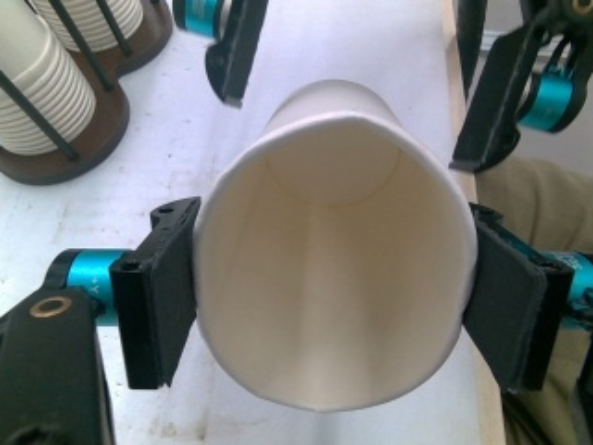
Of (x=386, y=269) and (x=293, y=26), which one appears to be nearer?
(x=386, y=269)

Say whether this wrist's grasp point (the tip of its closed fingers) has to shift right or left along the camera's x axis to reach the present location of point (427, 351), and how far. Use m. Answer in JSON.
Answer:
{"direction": "right", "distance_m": 0.025}

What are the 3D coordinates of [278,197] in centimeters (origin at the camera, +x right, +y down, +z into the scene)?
(-0.7, -1.0, 15.9)

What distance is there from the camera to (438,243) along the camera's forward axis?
10.0cm

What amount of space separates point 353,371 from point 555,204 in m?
0.308

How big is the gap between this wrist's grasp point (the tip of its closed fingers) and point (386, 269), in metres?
0.029

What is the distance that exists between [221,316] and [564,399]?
0.278 m

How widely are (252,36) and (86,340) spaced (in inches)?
3.61

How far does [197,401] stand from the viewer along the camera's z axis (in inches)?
8.48

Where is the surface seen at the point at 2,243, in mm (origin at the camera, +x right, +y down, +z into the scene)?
(-197, 14, 262)

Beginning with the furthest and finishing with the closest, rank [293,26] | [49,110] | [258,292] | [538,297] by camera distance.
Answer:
[293,26] > [49,110] > [258,292] > [538,297]

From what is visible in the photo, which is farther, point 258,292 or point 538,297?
point 258,292

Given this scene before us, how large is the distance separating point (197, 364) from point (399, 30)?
0.967 ft

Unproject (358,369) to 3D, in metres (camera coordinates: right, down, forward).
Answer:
(0.017, 0.040, 0.109)

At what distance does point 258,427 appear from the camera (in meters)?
0.209

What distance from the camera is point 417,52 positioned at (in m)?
0.318

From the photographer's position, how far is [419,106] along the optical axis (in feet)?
0.968

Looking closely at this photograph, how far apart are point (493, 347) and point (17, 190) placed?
314 millimetres

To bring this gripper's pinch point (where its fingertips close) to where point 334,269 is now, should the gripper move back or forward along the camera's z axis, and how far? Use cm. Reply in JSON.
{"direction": "forward", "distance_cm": 3.2}

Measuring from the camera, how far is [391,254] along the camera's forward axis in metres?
0.131

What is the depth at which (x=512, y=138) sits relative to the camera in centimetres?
11.2

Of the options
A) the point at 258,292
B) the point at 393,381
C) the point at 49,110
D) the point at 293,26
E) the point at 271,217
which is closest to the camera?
the point at 393,381

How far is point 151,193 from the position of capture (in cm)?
27.3

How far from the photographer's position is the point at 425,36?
326 mm

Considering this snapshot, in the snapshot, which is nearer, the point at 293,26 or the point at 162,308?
the point at 162,308

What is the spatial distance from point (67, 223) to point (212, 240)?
0.716 feet

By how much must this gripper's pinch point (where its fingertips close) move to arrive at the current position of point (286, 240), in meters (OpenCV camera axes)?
(-0.010, -0.001, 0.035)
